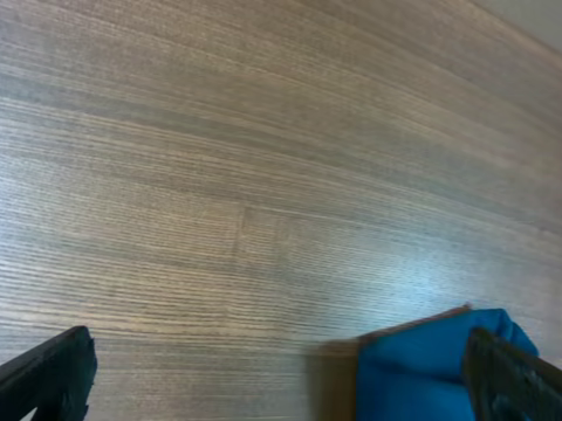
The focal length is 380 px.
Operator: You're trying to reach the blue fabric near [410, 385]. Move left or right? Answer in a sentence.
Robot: That's right.
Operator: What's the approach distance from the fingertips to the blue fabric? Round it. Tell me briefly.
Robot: Looks like 13 cm.
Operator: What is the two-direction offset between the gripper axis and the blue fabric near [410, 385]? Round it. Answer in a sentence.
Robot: Go 10 cm right and 18 cm down.
